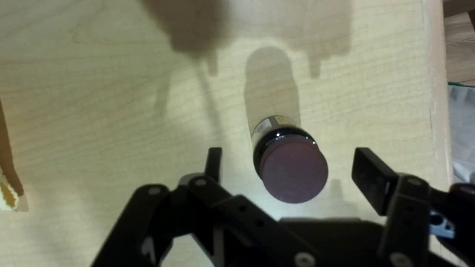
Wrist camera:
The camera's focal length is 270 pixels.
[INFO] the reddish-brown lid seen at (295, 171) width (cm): 3.8
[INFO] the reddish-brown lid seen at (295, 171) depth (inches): 6.3
